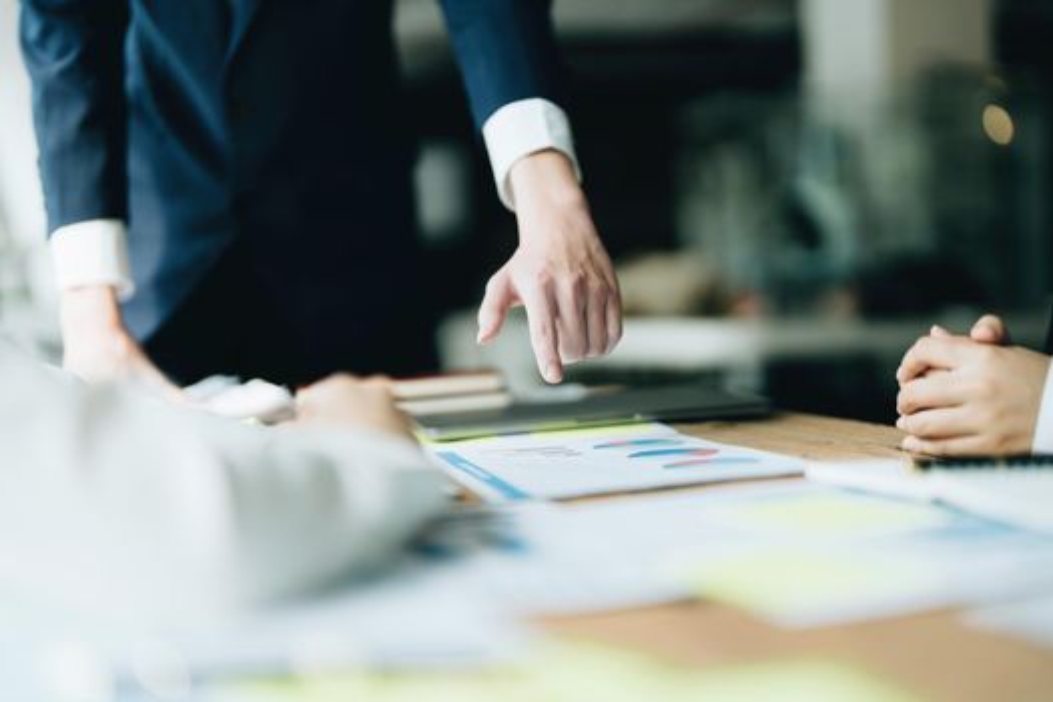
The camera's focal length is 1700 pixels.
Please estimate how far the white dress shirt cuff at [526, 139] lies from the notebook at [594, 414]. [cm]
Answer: Around 23.8 centimetres, point to point.
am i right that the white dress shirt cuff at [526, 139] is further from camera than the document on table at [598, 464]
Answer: yep
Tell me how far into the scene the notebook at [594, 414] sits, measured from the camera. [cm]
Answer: That's 134.0 centimetres.
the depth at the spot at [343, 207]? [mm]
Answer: I'd estimate 1698 millimetres.
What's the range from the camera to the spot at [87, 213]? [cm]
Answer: Approximately 156.9 centimetres.
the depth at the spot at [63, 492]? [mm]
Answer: That's 822 millimetres.
